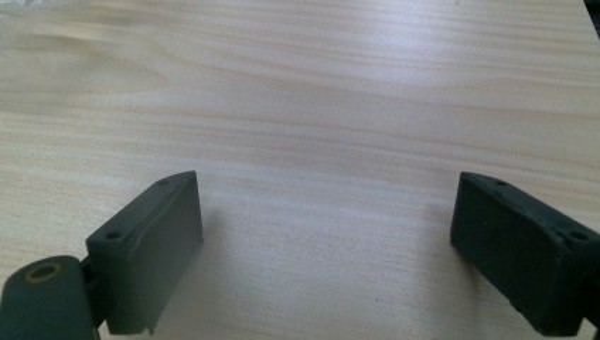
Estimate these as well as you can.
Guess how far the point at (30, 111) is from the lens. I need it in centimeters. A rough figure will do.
13 cm
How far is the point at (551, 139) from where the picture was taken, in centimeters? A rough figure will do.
12 cm
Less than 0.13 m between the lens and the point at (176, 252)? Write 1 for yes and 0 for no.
1
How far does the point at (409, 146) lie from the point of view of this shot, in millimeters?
121 mm
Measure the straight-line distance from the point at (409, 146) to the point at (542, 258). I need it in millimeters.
66 mm
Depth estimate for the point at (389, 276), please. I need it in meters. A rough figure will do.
0.10 m
